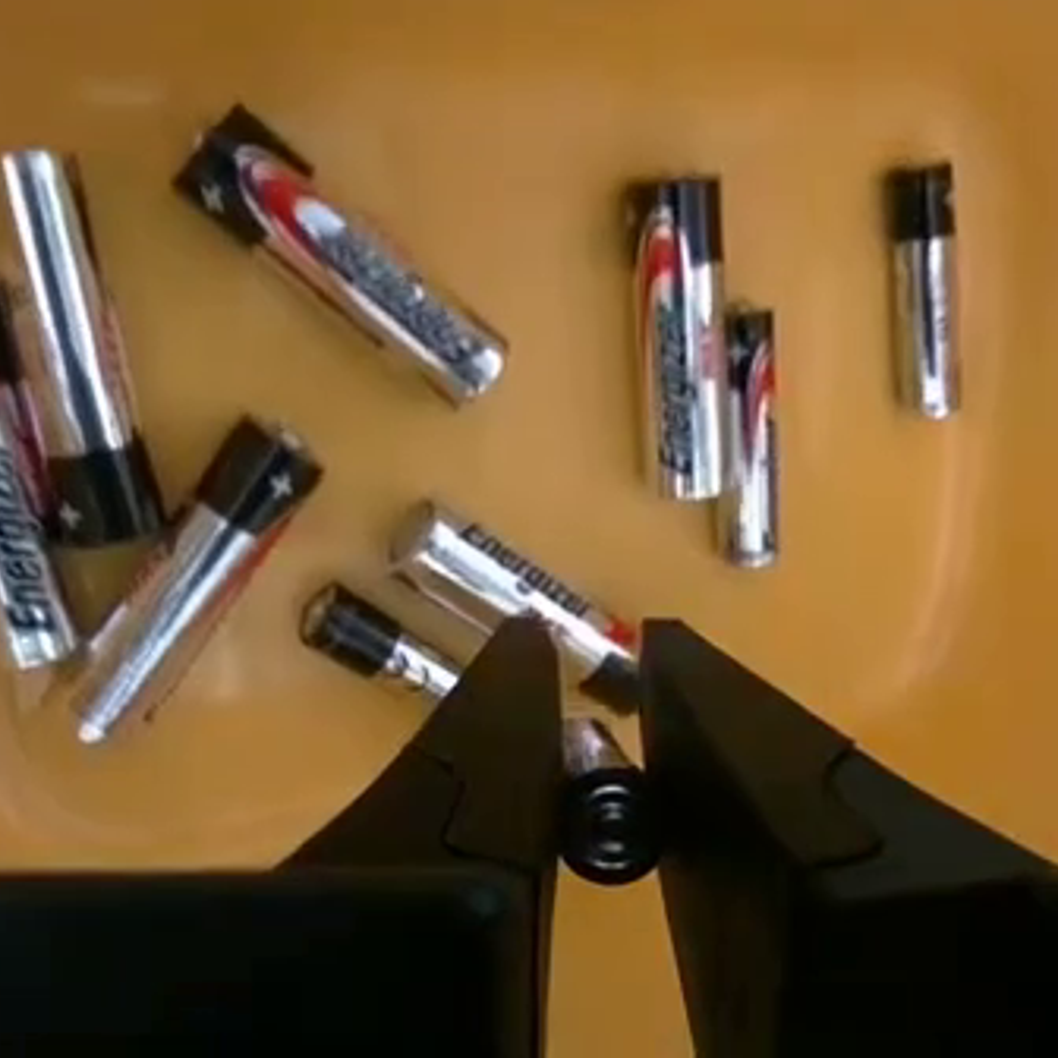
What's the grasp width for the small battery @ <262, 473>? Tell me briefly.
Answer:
I'd estimate 1.2 centimetres.
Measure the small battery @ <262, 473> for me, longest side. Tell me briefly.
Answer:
Best guess, 5.4 centimetres.
